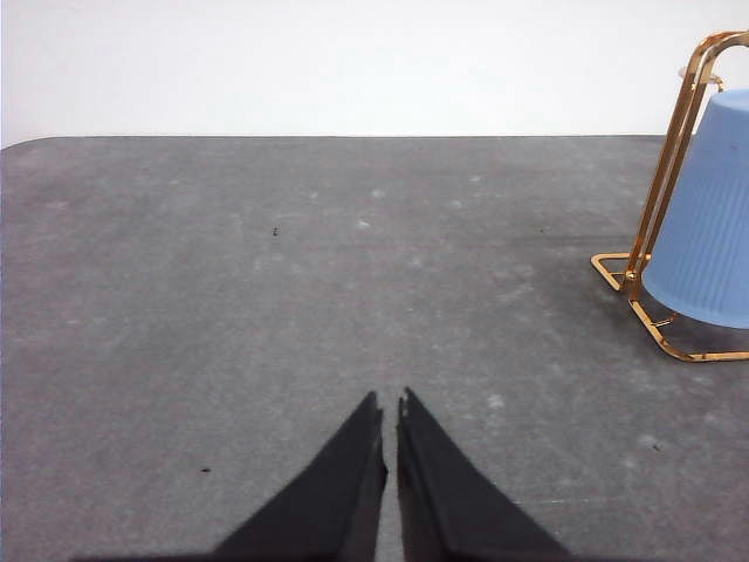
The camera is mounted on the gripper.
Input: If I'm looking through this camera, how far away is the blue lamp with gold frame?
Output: Seen from the camera, the blue lamp with gold frame lies at a depth of 29 cm.
